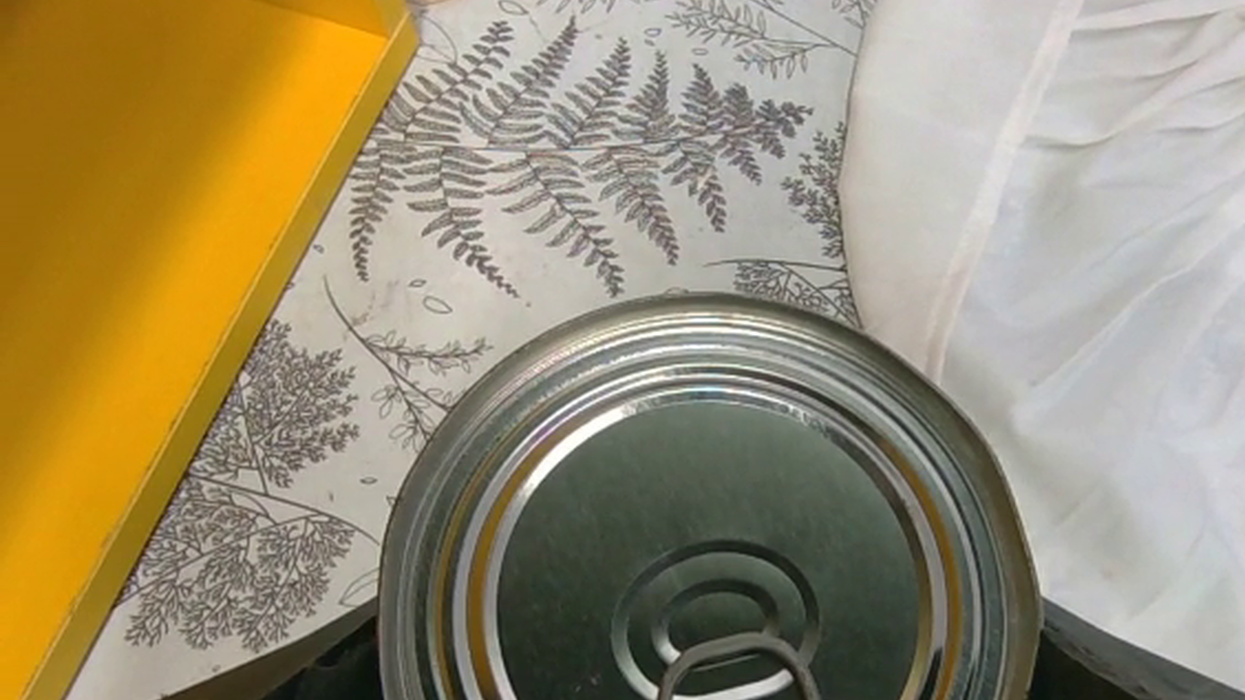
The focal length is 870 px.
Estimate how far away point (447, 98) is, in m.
0.264
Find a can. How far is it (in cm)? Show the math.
Location: (709, 619)
Opposite edges: (384, 561), (1024, 689)
Apparent size = sqrt((1024 - 384)**2 + (689 - 561)**2) = 653 px
Physical size ~ 7.5 cm
Distance = focal length * physical size / apparent size = 870 * 7.5 / 653 = 10.0 cm
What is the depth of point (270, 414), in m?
0.230
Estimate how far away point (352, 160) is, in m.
0.253
